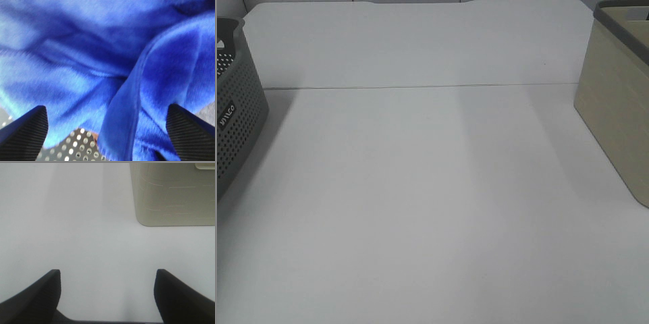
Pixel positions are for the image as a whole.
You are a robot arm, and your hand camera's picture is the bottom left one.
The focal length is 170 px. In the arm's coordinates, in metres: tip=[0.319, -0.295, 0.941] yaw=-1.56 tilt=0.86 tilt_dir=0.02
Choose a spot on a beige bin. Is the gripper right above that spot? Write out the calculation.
Beige bin: at (171, 193)
Going straight down, the gripper lands at: (104, 310)
Gap right in the picture ≈ 0.121 m
Gap up in the picture ≈ 0.192 m
Picture right, in the arm's axes = (cos(yaw), sin(yaw)) = (cos(-1.56), sin(-1.56)) = (0.011, -1.000)
Picture up, in the arm's axes = (-sin(yaw), cos(yaw)) = (1.000, 0.011)
Move = gap right · picture right + gap up · picture up = 0.121 · (0.011, -1.000) + 0.192 · (1.000, 0.011) = (0.193, -0.119) m
Target = tip + move = (0.319, -0.295) + (0.193, -0.119) = (0.512, -0.414) m
Distance to move = √(0.193² + (-0.119)²) = 0.227 m
Lined up (within 0.02 m)? 0.227 ≥ 0.02, so no
